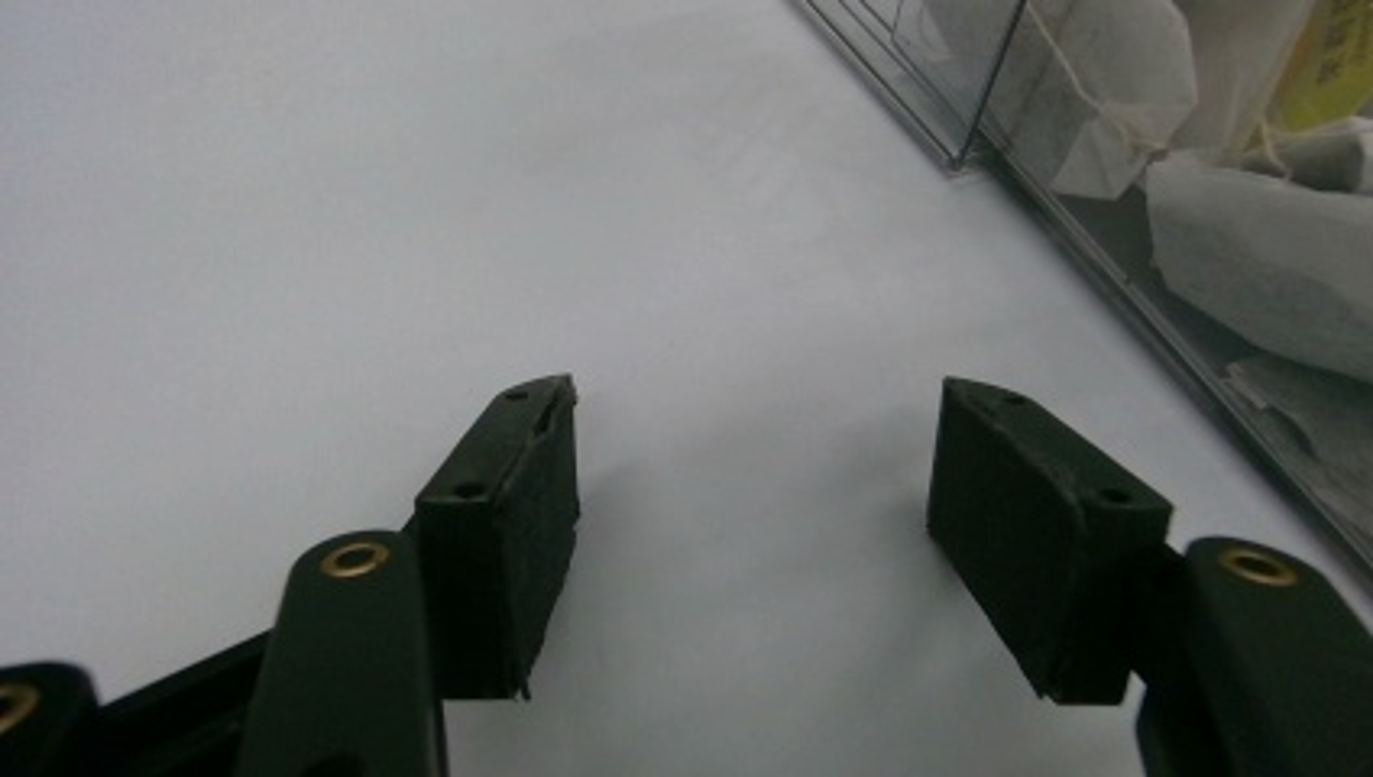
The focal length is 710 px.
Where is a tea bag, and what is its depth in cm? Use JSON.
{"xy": [1261, 241], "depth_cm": 9.7}
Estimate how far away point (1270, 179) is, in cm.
9.5
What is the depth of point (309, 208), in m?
0.147
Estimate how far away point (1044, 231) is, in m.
0.139
